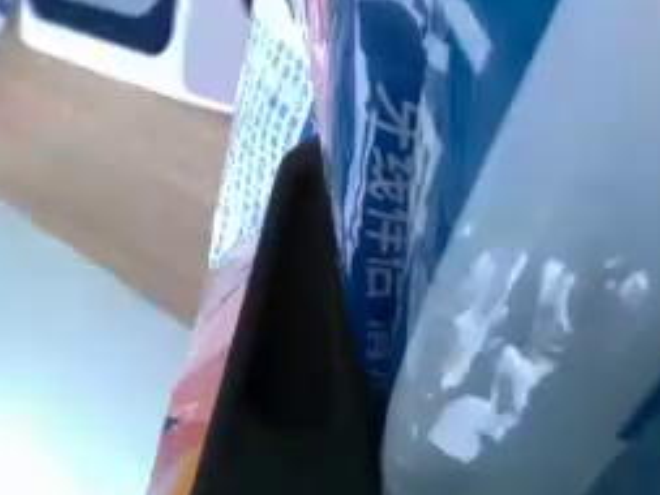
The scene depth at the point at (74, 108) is fourteen inches.
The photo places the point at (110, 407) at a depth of fifty-eight inches.
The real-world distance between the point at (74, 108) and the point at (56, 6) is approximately three inches.
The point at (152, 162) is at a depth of thirteen inches.
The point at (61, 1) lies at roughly twelve inches from the camera.
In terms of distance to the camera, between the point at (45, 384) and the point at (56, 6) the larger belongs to the point at (45, 384).
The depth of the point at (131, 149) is fourteen inches.
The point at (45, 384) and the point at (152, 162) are fifty-three inches apart.
